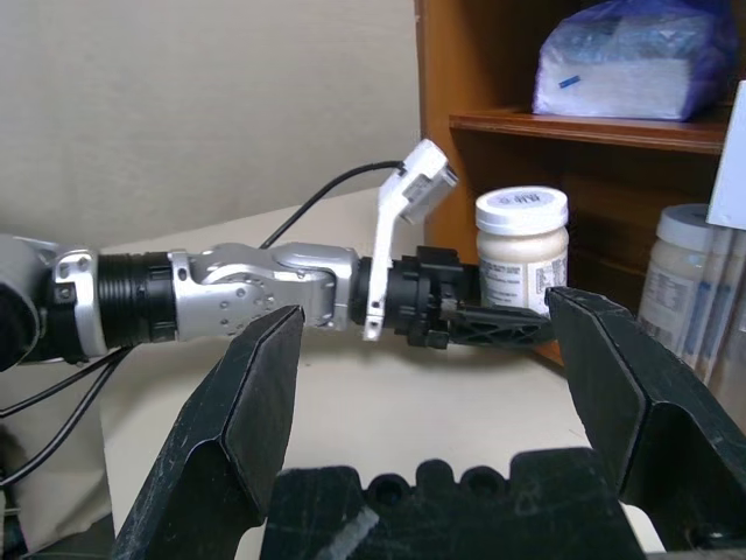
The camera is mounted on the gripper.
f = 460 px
The white bottle at (x=521, y=221), length end to end?
(1) 7.9 cm
(2) 14.0 cm
Answer: (1) 7.9 cm
Work out how far the white bottle at (x=521, y=221) is from the camera's viewpoint.
(1) 44.7 cm
(2) 26.5 cm
Answer: (2) 26.5 cm
Does the width of the white bottle at (x=521, y=221) exceed 6.9 cm?
(1) Yes
(2) No
Answer: (2) No
